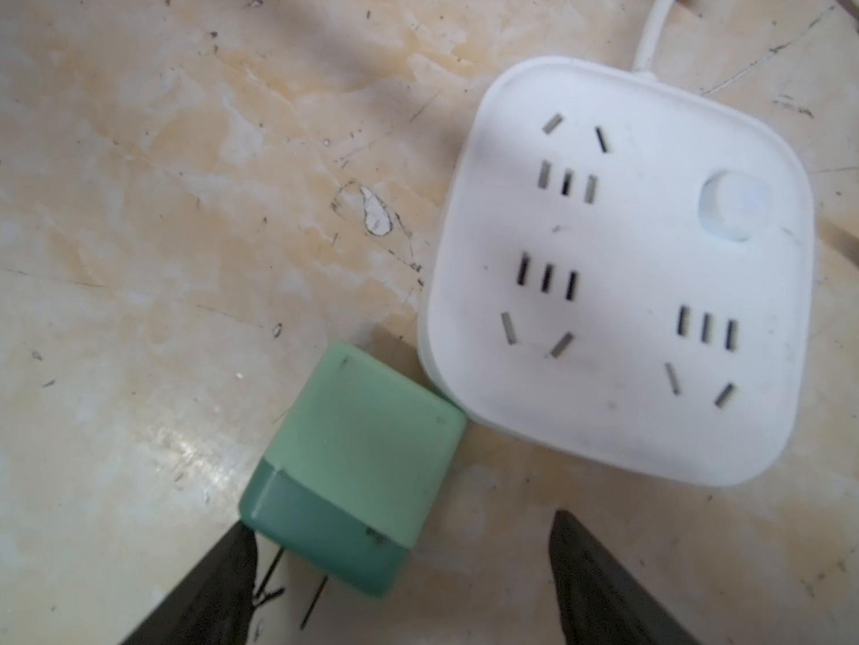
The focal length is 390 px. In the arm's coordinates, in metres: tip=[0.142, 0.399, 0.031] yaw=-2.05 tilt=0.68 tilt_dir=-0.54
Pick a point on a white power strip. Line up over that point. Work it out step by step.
White power strip: at (614, 315)
Where the gripper would land: (396, 540)
Error right in the picture ≈ 0.056 m
Error up in the picture ≈ 0.052 m
Picture right, in the arm's axes = (cos(yaw), sin(yaw)) = (cos(-2.05), sin(-2.05)) = (-0.461, -0.887)
Picture up, in the arm's axes = (-sin(yaw), cos(yaw)) = (0.887, -0.461)
Move = error right × picture right + error up × picture up = 0.056 × (-0.461, -0.887) + 0.052 × (0.887, -0.461) = (0.020, -0.074) m
New position = tip + move = (0.142, 0.399) + (0.020, -0.074) = (0.162, 0.325) m
Length of the move = √(0.020² + (-0.074)²) = 0.077 m
Lined up before the move (within 0.02 m)? 0.077 ≥ 0.02, so no
